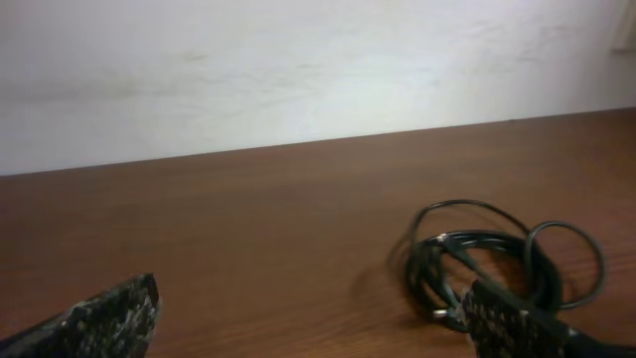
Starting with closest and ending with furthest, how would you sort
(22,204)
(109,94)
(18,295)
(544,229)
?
(18,295), (544,229), (22,204), (109,94)

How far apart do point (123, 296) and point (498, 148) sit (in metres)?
0.658

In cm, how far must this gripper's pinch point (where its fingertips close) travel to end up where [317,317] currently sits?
21.7

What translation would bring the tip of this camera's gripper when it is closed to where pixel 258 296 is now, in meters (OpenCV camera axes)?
(-0.057, 0.080, 0.219)

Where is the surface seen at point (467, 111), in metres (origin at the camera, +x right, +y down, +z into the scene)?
(0.323, -0.148, 0.697)

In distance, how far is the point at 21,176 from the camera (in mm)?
552

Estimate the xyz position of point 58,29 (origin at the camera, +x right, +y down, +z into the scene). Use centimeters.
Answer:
(-39.0, -22.5, 47.8)

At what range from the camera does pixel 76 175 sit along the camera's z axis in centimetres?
54.7

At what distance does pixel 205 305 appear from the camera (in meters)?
0.307

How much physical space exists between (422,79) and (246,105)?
34.8 centimetres

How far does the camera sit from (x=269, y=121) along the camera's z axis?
24.24 inches

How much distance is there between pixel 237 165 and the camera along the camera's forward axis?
22.29 inches

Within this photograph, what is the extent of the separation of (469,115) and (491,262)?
0.447 m

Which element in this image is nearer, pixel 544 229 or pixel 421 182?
pixel 544 229

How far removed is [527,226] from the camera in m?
0.399

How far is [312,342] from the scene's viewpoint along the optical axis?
0.271 metres

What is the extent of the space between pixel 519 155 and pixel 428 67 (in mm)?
235

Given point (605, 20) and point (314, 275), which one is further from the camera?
point (605, 20)

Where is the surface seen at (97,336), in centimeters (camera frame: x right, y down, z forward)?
(-4.8, 3.4, 6.9)

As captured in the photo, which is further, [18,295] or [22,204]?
[22,204]

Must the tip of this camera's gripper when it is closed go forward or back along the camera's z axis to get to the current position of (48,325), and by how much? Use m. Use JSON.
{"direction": "back", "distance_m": 0.034}

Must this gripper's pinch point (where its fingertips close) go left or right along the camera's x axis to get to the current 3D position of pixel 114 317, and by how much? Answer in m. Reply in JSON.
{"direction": "left", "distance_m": 0.047}

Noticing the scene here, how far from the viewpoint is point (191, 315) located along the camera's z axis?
0.297 meters

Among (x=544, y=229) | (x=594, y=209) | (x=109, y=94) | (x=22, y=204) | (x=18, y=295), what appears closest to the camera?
(x=18, y=295)

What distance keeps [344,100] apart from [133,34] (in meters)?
0.370

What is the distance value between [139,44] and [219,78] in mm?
129

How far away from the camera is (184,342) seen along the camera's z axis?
0.273 metres
